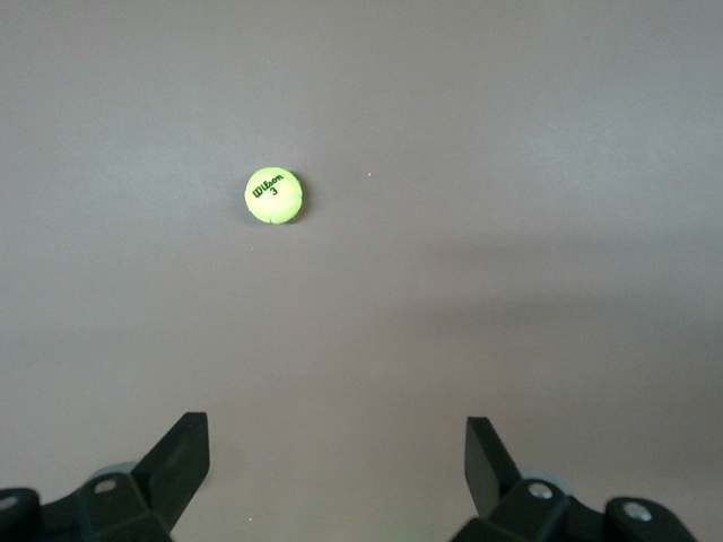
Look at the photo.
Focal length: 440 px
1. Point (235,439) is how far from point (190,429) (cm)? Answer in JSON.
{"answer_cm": 53.8}
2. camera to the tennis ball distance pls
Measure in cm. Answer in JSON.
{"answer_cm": 51.7}
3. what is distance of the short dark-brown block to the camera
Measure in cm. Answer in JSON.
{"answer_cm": null}
